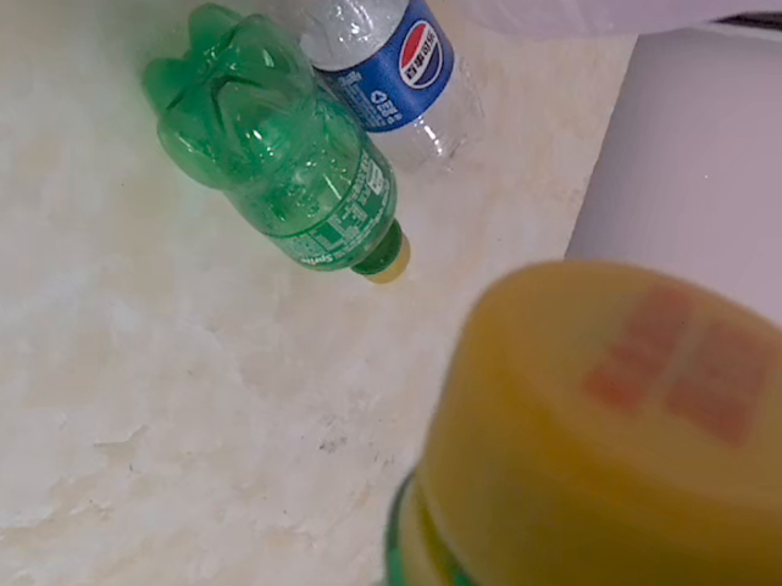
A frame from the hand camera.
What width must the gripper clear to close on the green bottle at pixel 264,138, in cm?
around 5.5 cm

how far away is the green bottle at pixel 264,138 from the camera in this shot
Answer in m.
around 0.297 m

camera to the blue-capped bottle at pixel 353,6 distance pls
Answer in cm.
around 33.4 cm

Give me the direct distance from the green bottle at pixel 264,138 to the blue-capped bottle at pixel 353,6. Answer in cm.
around 7.5 cm

